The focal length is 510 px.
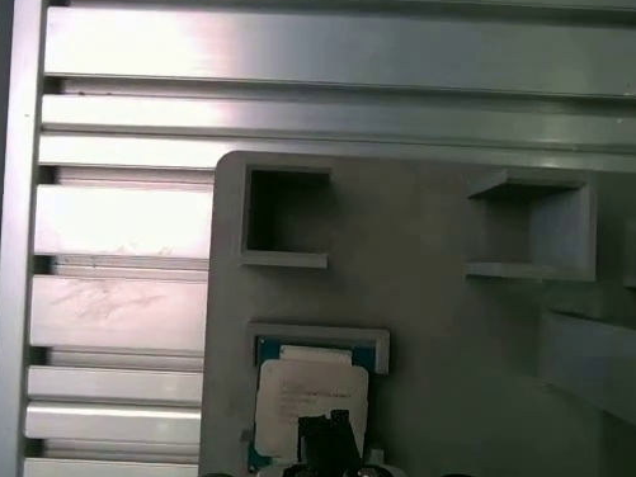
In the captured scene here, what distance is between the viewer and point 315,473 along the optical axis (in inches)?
4.66

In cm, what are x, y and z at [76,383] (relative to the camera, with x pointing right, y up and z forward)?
(-10.5, -6.3, 21.4)

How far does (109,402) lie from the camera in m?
0.214

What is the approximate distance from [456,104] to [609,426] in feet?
0.501

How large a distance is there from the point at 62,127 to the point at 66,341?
95 millimetres

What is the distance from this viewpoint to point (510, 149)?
22.6 cm

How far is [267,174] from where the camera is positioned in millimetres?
184

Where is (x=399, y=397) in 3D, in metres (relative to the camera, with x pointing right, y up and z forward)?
(0.034, -0.067, 0.212)

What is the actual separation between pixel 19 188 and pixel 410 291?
6.91 inches

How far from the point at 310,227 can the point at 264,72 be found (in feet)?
0.235

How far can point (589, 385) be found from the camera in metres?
0.184

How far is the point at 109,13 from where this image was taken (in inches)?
8.61

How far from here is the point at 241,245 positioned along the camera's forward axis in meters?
0.172

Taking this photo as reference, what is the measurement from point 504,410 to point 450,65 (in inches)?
5.94

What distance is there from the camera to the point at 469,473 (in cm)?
21.3

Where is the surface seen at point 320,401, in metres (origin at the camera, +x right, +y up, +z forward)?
(0.001, -0.063, 0.195)

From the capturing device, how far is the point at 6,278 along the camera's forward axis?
8.38 inches

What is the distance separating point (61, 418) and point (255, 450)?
0.089 metres
